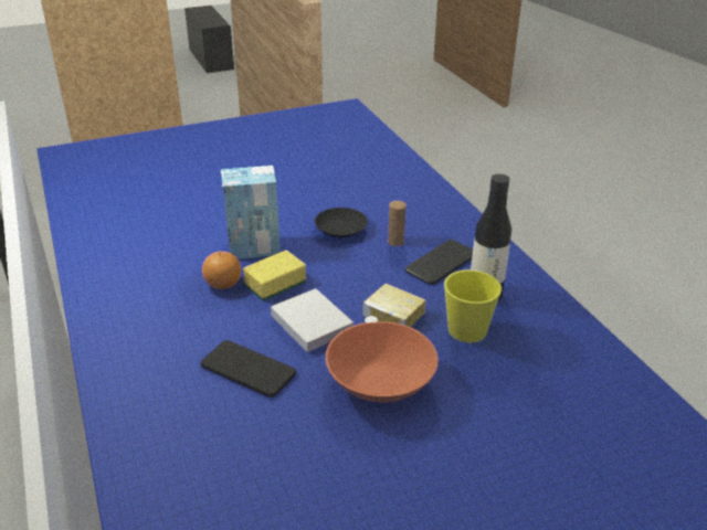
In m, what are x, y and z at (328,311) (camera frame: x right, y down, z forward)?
(-0.041, 0.078, 1.269)

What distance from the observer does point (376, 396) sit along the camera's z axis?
107.2cm

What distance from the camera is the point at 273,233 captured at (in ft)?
4.64

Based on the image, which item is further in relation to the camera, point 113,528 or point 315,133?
point 315,133

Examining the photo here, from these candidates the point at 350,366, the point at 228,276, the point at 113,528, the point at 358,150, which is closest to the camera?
the point at 113,528

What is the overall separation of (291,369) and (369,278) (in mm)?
282

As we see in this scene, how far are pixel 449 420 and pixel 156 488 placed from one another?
415 millimetres

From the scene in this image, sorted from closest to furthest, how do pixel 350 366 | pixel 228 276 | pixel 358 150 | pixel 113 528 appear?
pixel 113 528, pixel 350 366, pixel 228 276, pixel 358 150

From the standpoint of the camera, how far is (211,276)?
4.327 feet

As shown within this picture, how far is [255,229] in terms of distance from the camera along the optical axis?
1.40 metres

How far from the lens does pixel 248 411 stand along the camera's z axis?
110.9 cm

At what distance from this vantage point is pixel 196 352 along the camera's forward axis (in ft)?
3.98

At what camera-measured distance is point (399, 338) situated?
47.35 inches

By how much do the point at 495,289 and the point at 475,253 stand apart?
8.8cm

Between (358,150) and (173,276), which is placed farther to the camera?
(358,150)

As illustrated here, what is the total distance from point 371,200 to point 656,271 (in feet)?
5.06

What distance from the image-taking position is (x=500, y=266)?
1.28m

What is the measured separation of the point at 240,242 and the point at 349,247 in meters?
0.21

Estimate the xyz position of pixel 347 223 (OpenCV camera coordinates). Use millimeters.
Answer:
(-12, -84, 1535)

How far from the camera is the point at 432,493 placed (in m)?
0.99

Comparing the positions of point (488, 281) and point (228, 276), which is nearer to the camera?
point (488, 281)

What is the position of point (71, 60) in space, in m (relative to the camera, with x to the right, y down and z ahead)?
(-0.970, -0.704, 2.613)

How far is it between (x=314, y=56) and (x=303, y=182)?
658mm
